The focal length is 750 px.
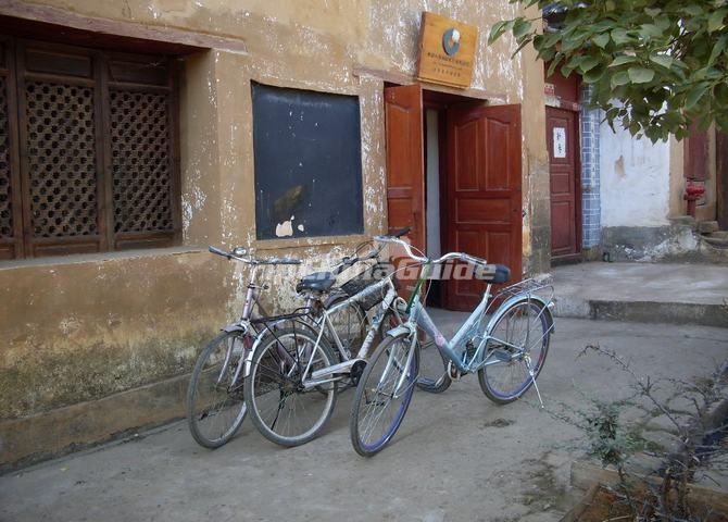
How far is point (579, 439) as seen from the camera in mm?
4023

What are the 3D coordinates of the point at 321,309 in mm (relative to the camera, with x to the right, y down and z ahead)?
(-263, 297, 4594)

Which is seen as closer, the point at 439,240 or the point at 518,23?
the point at 518,23

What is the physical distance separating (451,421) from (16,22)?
136 inches

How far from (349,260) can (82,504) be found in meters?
2.08

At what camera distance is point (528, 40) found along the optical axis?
3367 mm

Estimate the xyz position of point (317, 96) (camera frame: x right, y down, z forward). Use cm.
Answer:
(-36, -129, 588)

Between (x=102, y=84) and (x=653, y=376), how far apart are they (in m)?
4.41

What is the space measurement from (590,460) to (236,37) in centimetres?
356

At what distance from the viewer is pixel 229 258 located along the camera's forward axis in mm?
4391

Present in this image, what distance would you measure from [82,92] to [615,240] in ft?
27.1

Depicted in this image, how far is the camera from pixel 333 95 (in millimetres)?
5992

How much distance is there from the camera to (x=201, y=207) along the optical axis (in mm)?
5242

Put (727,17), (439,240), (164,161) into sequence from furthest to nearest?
(439,240)
(164,161)
(727,17)

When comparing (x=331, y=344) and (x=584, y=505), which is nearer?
(x=584, y=505)

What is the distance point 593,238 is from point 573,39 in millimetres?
8421

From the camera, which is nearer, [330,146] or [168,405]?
[168,405]

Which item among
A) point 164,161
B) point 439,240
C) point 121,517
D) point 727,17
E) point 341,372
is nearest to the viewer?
point 727,17

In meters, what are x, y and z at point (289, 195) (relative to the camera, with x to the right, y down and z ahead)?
(-0.57, -0.50, 5.70)

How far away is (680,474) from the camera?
2807 millimetres

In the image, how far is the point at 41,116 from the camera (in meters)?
4.57

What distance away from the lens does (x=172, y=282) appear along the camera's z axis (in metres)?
4.86

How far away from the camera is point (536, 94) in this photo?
28.3ft
